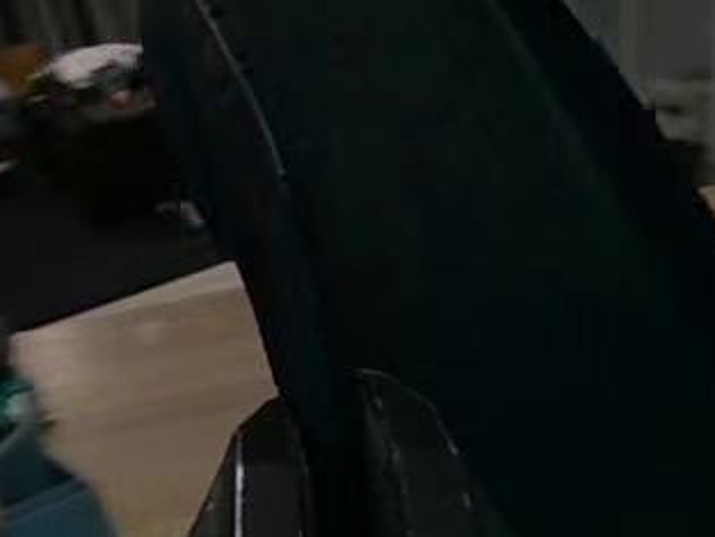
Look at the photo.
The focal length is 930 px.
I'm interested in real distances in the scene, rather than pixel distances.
distance from the point at x=414, y=439 to the point at x=268, y=147 is roughly four centimetres
The range from the camera to the point at x=585, y=113 is twenty centimetres.
Relative to the camera, the point at x=590, y=190 sits at a depth of twenty centimetres.
Of the pair the point at x=268, y=147 and the point at x=414, y=439, the one farther out is the point at x=268, y=147.
